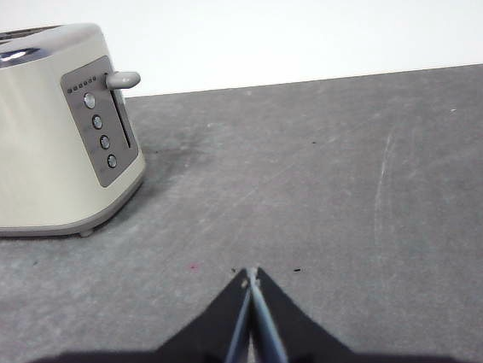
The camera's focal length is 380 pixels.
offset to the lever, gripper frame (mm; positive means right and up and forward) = (-127, 48, 284)
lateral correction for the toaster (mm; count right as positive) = -169
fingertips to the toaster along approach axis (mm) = 227
